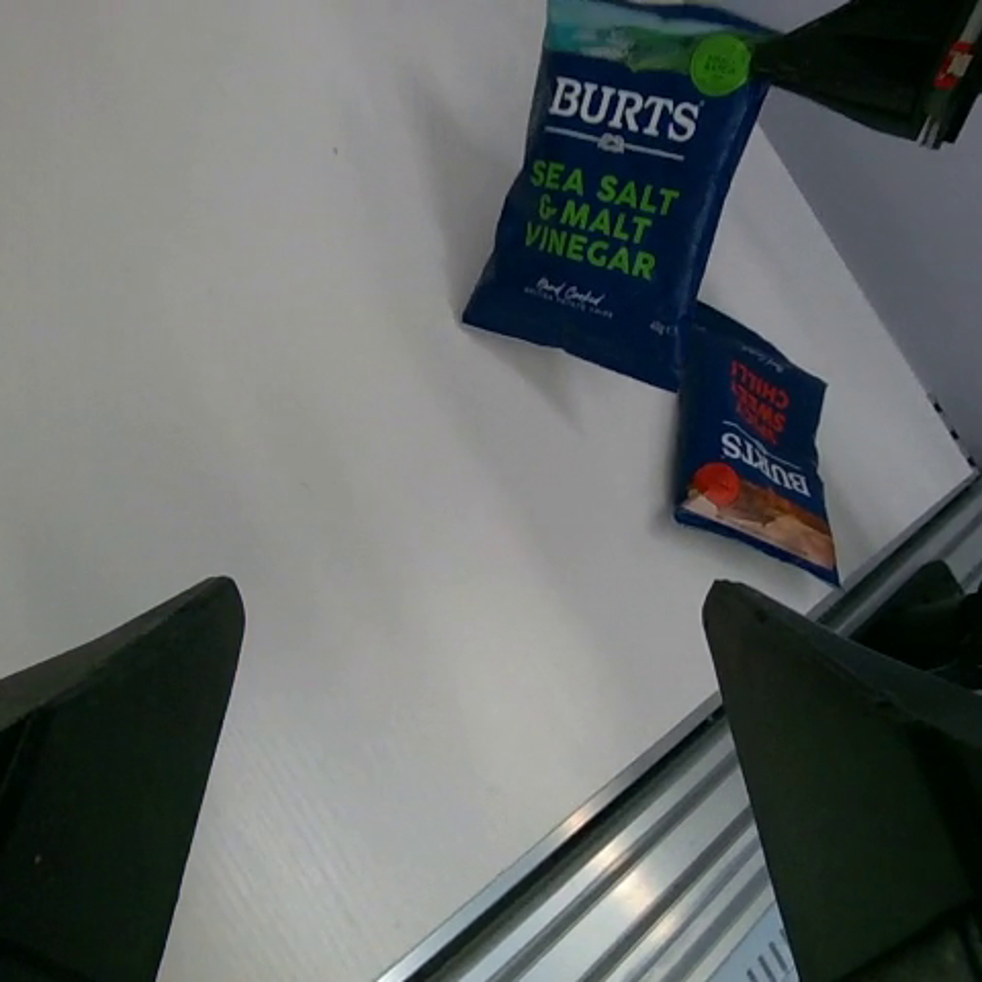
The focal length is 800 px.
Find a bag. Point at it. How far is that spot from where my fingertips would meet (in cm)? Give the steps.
Where the fingertips would meet: at (477, 602), depth ≈ 14.9 cm
Bag: at (645, 103), depth ≈ 40.6 cm
Ahead = object depth − fingertip depth = 40.6 − 14.9 = 25.7 cm
Right of the fingertips ≈ 8.3 cm
Down from the fingertips ≈ -22.2 cm
Total distance = √(ahead² + right² + down²) = √(25.7² + 8.3² + (-22.2)²) = 35.0 cm
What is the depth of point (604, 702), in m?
0.44
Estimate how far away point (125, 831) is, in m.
0.10
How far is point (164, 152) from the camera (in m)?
0.43
